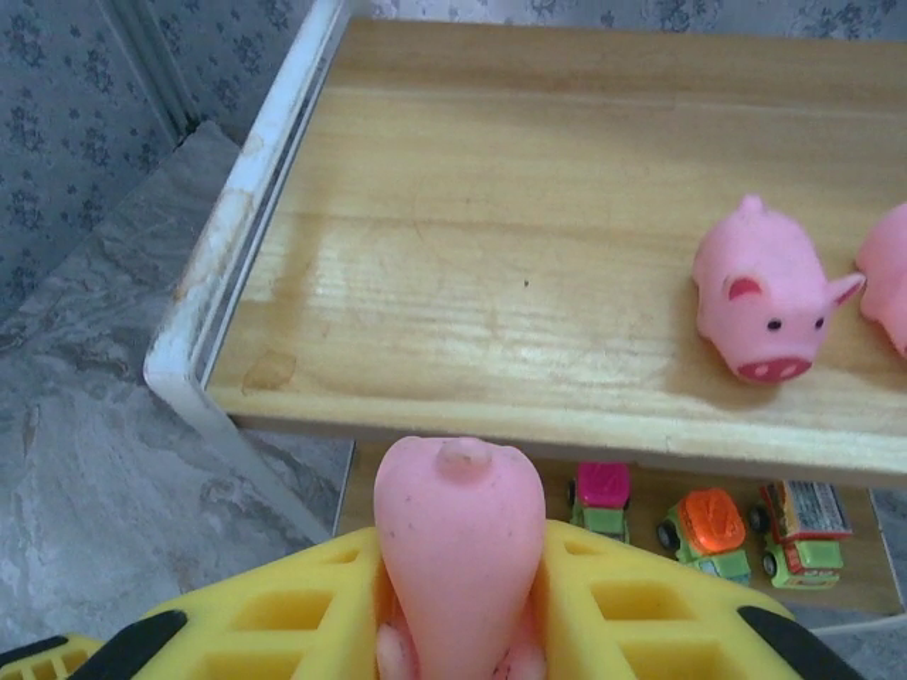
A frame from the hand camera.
For someone standing opposite the camera and facing it, is the pink plastic pig toy seen at (458, 502) to their right or left of the small pink plastic pig seen at (770, 301)?
Answer:
Right
Turn this picture upside down. Is the small pink plastic pig seen at (770, 301) then on the left or right of the pink plastic pig toy seen at (458, 502)?
Answer:
Left
If the photo were flipped upside down, which of the pink plastic pig toy seen at (458, 502) or the small pink plastic pig seen at (770, 301) would end up nearer the bottom edge?
Answer:
The small pink plastic pig
